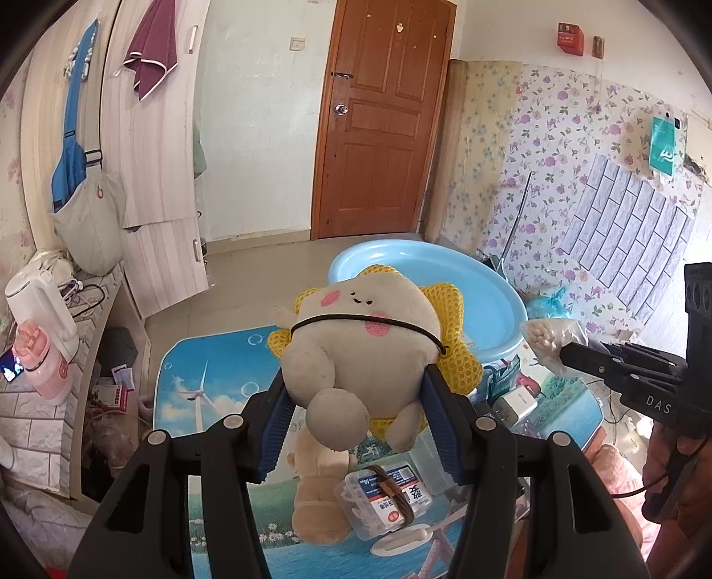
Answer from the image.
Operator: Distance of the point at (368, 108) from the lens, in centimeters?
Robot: Approximately 138.8 centimeters.
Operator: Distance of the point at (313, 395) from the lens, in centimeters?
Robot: Approximately 9.5 centimeters.
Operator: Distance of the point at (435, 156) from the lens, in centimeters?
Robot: Approximately 176.5 centimeters.
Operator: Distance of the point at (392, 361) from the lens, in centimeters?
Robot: Approximately 10.4 centimeters.
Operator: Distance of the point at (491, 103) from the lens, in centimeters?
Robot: Approximately 126.2 centimeters.
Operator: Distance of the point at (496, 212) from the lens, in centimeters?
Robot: Approximately 150.8 centimeters.
